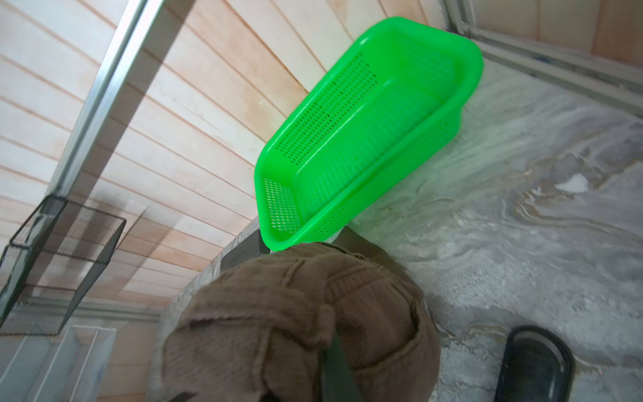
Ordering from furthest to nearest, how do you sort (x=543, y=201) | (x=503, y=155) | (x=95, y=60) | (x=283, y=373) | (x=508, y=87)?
(x=95, y=60) > (x=508, y=87) > (x=503, y=155) > (x=543, y=201) > (x=283, y=373)

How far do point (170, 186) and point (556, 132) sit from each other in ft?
2.184

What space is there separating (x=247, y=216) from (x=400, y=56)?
50.4 centimetres

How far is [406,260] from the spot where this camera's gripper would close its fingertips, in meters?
0.251

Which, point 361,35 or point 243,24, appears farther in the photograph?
point 361,35

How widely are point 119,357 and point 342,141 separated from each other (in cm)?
92.6

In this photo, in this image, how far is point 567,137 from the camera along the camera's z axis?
0.790ft

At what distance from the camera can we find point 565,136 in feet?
0.794

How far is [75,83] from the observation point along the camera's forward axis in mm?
372

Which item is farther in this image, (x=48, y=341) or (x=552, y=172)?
(x=48, y=341)

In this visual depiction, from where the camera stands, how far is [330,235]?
39.9 centimetres

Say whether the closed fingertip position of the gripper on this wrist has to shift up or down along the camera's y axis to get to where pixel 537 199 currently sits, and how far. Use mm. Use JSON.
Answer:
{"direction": "up", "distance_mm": 49}

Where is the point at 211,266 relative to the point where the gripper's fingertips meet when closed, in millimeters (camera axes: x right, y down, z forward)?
(-284, 144, 586)

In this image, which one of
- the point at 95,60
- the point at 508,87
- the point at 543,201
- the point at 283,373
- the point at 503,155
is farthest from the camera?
the point at 95,60

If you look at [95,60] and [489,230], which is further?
[95,60]

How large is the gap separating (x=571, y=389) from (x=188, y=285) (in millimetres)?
834

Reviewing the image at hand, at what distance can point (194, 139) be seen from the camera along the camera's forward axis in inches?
18.83

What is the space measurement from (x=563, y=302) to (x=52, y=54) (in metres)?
0.697

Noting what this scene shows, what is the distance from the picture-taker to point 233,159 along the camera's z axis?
20.68 inches

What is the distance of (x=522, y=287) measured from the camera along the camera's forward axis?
22.1 centimetres

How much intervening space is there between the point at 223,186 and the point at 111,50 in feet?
1.006

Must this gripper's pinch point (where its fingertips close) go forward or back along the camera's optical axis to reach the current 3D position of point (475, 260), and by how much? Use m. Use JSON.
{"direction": "forward", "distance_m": 0.160}

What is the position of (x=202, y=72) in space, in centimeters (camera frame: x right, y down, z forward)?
(-18.6, -21.0, 40.4)

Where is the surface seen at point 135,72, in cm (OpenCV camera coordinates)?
(-28.9, -20.0, 38.2)

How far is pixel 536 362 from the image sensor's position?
0.596 ft

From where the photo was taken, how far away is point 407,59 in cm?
37.5

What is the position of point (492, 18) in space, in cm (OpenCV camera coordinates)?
(31.6, -28.4, 38.1)
